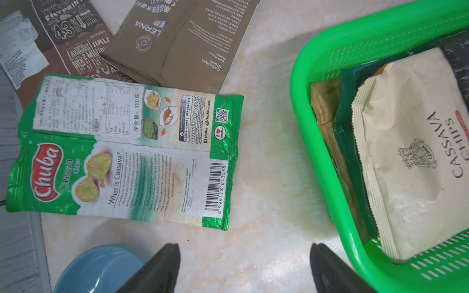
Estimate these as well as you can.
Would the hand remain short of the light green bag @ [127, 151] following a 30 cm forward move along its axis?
No
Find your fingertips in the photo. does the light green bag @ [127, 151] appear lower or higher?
The light green bag @ [127, 151] is higher in the photo.
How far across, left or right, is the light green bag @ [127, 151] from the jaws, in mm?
The lateral offset of the light green bag @ [127, 151] from the gripper fingertips is 161 mm to the left.
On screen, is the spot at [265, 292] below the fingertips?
Yes.
